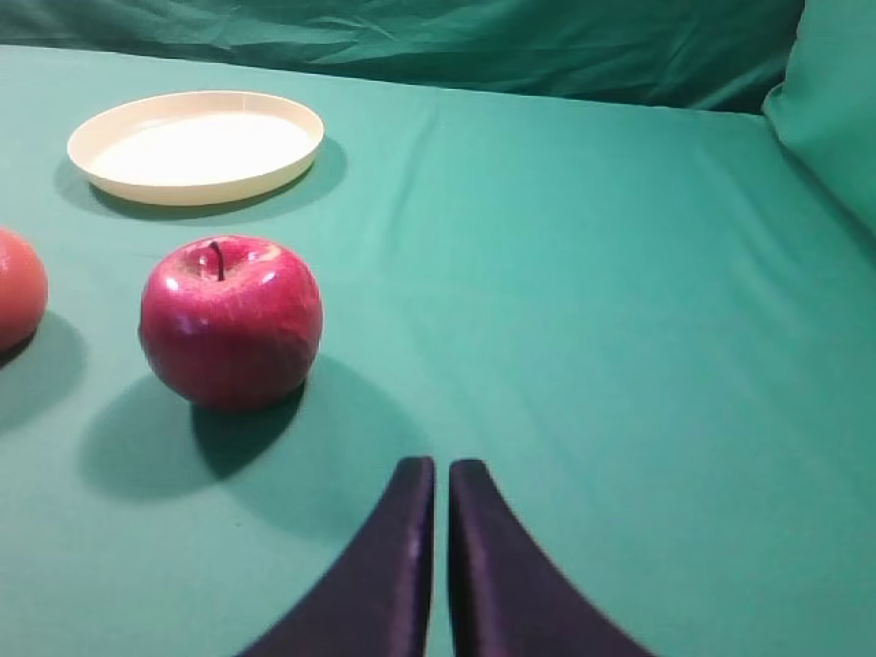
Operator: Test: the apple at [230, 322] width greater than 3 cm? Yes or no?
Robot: Yes.
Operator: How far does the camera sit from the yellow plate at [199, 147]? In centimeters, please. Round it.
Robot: The camera is separated from the yellow plate at [199, 147] by 54 cm.
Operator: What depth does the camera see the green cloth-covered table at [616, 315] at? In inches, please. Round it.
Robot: From the lens, the green cloth-covered table at [616, 315] is about 15 in away.
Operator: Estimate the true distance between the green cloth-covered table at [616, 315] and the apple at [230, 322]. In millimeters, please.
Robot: In the real scene, the green cloth-covered table at [616, 315] and the apple at [230, 322] are separated by 217 mm, point to point.
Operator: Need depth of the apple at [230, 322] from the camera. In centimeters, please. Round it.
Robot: The estimated depth of the apple at [230, 322] from the camera is 27 cm.
